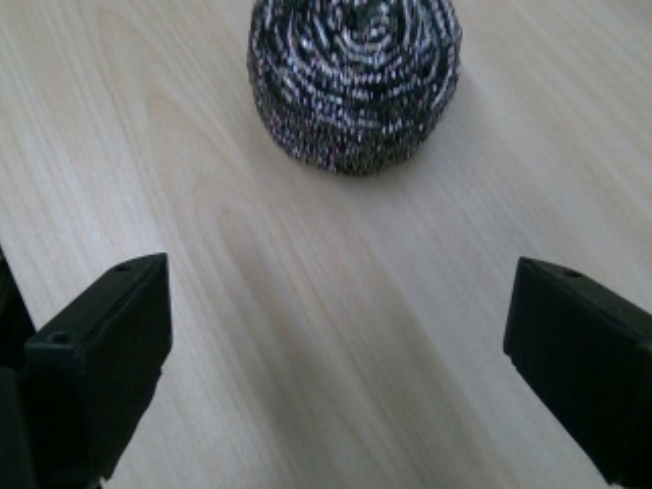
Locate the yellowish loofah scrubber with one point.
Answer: Yellowish loofah scrubber not found
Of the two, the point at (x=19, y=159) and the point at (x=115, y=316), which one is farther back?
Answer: The point at (x=19, y=159)
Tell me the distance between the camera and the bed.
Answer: No bed in view
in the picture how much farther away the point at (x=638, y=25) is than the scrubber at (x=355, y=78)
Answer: 5 centimeters
